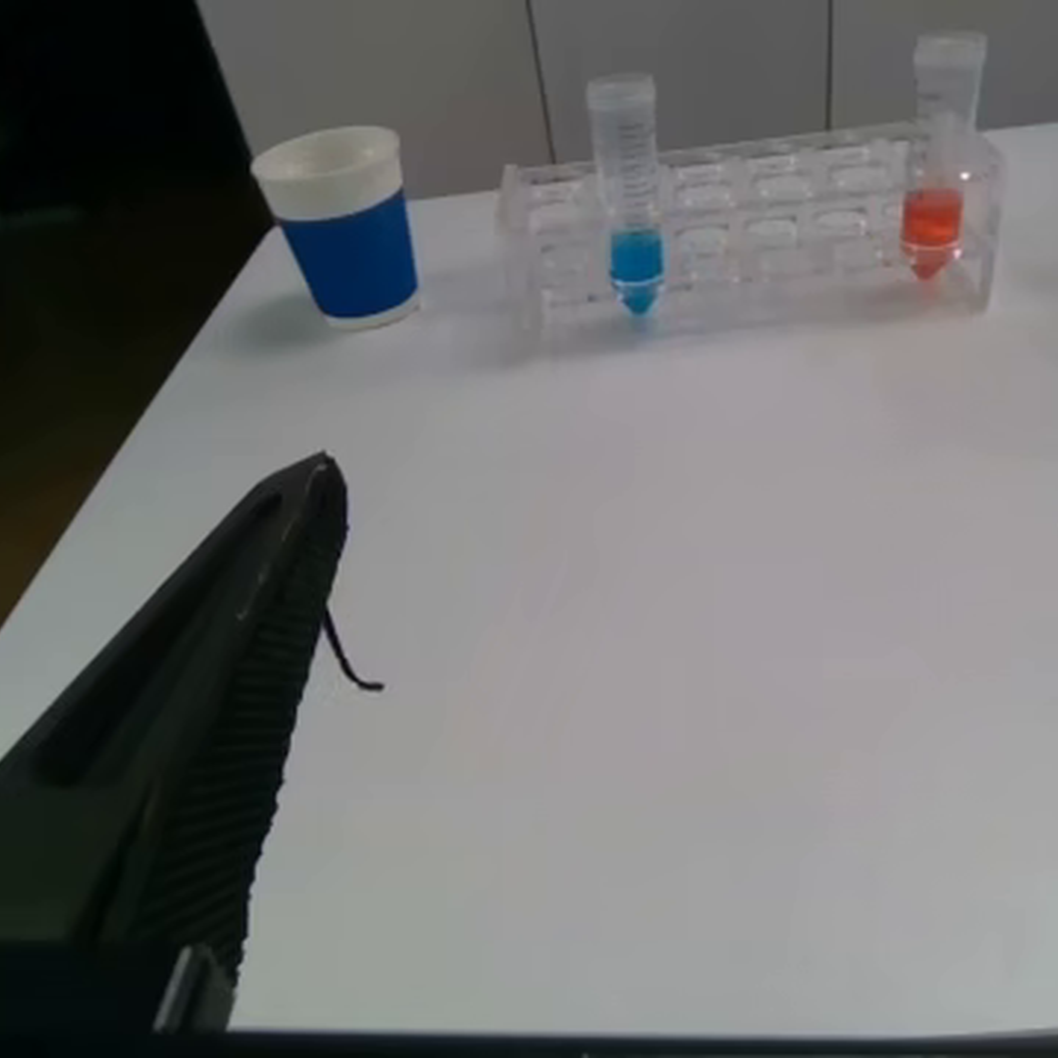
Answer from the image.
(1) The blue-banded paper cup at (330,186) — how wide is it in reality?
Solution: 6.3 cm
(2) What is the true length of the blue-banded paper cup at (330,186), not its size in pixels?
Solution: 10.8 cm
(3) Depth estimate for the blue-banded paper cup at (330,186), please.
Solution: 47.5 cm
